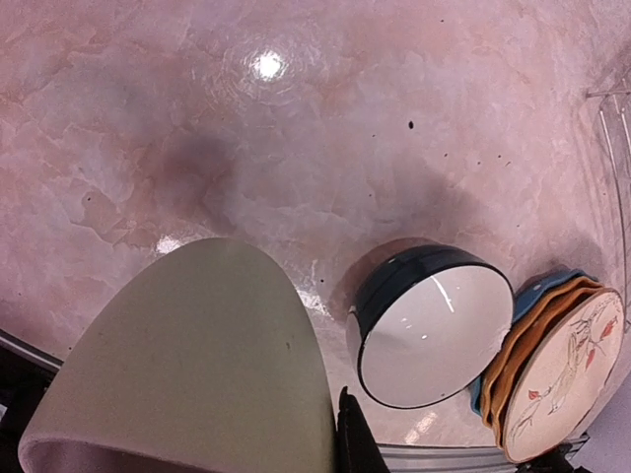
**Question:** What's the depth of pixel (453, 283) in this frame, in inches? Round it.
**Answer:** Roughly 9 inches from the viewpoint.

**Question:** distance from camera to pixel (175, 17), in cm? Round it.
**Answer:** Roughly 16 centimetres from the viewpoint.

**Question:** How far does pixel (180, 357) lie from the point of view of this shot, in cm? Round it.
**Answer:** The depth is 6 centimetres.

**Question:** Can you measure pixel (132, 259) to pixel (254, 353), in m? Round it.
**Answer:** About 0.17 metres.

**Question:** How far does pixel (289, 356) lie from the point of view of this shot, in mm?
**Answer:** Depth: 76 millimetres.

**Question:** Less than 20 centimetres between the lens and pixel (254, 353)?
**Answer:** Yes

